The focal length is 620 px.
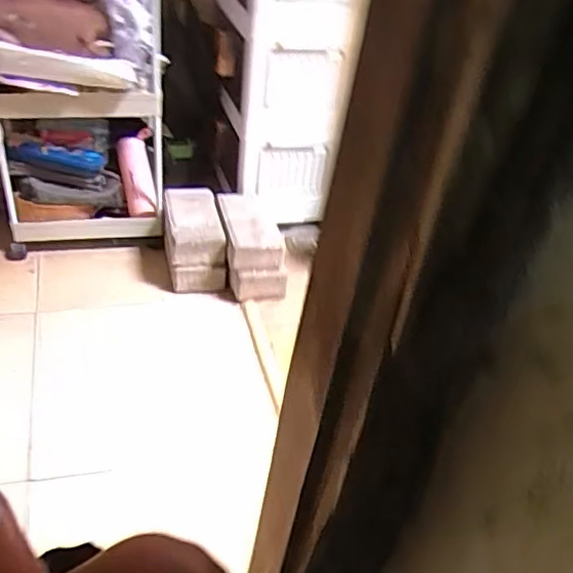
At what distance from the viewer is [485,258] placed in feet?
0.85

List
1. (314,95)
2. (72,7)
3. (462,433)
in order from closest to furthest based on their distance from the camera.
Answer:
1. (462,433)
2. (72,7)
3. (314,95)

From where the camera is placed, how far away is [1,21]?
3.694ft

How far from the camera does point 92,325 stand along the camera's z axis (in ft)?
3.95

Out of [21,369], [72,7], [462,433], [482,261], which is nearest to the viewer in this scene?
[482,261]

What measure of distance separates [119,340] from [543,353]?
41.77 inches

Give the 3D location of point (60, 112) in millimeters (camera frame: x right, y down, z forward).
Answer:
(-423, -324, 1163)

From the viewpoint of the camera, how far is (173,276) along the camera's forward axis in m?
1.25

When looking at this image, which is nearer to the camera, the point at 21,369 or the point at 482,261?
the point at 482,261

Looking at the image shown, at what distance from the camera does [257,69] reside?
1.23 metres

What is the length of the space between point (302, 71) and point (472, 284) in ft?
3.48

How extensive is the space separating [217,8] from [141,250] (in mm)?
584

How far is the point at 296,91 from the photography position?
126.5 centimetres

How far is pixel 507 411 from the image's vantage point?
0.27m

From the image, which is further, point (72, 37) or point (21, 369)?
point (72, 37)

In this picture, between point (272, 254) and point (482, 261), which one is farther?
point (272, 254)

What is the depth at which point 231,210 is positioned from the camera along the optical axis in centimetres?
137.7

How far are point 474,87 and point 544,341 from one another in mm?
103

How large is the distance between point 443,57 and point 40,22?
3.633ft

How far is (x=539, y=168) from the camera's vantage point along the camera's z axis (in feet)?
0.73

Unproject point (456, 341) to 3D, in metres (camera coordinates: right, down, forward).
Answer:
(0.079, 0.026, 0.291)

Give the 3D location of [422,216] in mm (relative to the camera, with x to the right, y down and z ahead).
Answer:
(50, -25, 232)

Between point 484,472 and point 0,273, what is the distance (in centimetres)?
121.8
